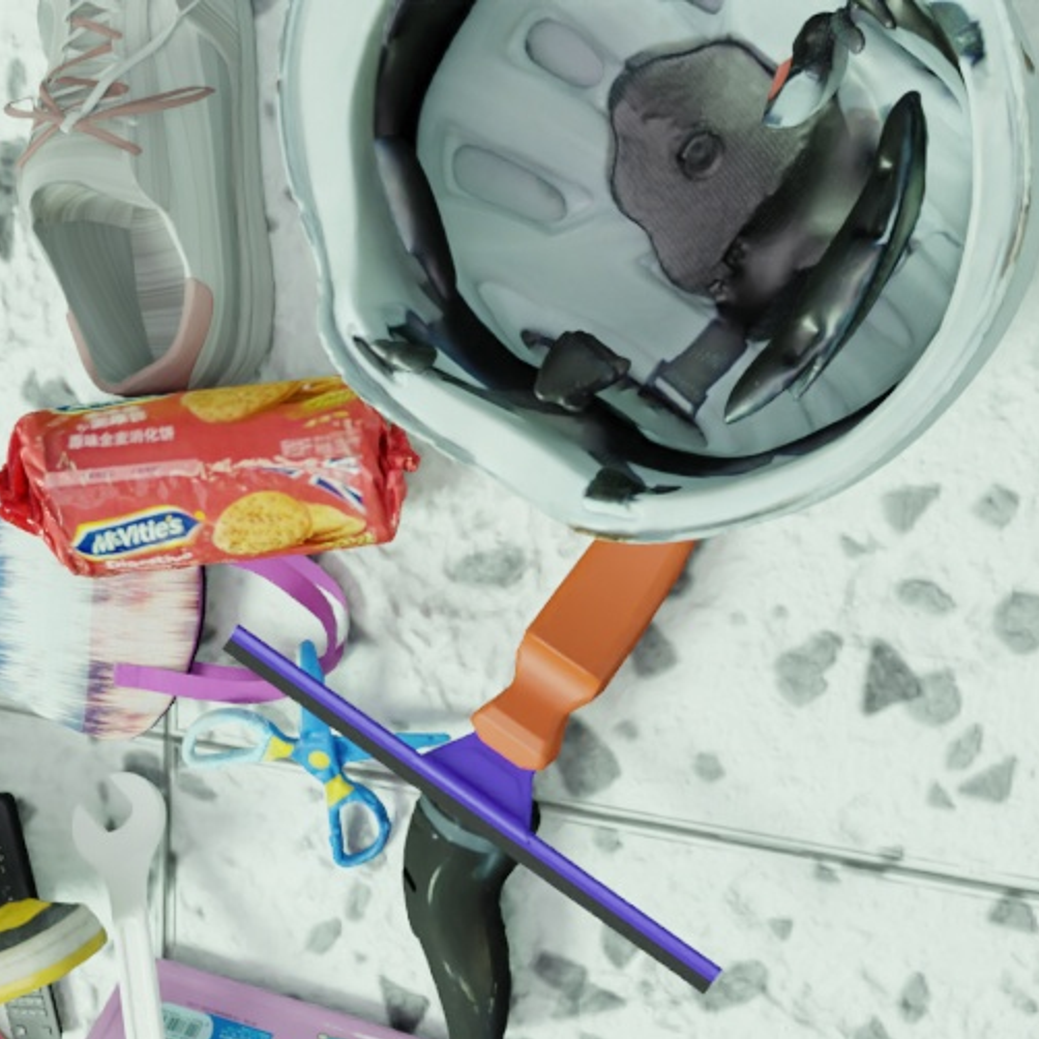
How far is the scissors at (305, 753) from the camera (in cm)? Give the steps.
Opposite edges: (235, 705), (353, 869)
True span across the view ≈ 9.1 cm
Span in pixels = √((353 - 235)² + (869 - 705)²) = 202 px
Focal length ≈ 1900 px
Distance = focal length × true span / span in pixels = 1900 × 9.1 / 202 = 85.6 cm
